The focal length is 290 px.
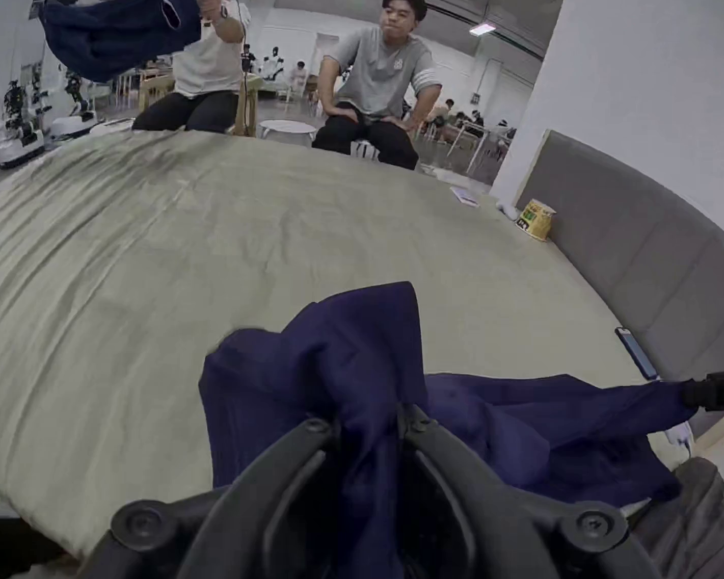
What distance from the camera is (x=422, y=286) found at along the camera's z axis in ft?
1.47

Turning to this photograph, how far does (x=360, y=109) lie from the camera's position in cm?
129.3

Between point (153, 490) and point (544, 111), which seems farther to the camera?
point (544, 111)

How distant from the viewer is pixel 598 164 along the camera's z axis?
67.6cm

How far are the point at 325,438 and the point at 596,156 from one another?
1104 mm

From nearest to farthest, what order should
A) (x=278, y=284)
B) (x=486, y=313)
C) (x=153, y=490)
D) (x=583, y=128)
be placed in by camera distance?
1. (x=153, y=490)
2. (x=278, y=284)
3. (x=486, y=313)
4. (x=583, y=128)

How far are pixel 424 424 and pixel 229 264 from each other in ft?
1.17

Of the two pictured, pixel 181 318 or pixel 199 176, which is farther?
pixel 199 176

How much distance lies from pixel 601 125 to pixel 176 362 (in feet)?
4.49

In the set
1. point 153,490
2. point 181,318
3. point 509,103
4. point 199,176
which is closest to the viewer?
point 153,490

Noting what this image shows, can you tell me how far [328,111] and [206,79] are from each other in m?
0.60

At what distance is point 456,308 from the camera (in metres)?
0.43

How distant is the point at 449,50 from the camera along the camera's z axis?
5.50 metres

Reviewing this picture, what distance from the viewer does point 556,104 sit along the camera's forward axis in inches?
38.49

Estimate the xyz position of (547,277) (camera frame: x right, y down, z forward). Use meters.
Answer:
(0.464, -0.031, 0.630)

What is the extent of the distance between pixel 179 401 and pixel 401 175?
0.93 meters

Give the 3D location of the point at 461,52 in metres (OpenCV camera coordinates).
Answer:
(2.483, -6.064, 5.488)

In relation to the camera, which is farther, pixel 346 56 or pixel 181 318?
pixel 346 56

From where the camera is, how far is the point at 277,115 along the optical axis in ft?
14.87

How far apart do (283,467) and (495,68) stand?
8622 millimetres

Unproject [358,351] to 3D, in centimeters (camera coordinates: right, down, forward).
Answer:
(-0.1, 2.5, 11.5)

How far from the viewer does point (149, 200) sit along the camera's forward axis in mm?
444

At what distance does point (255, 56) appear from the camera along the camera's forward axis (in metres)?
5.63
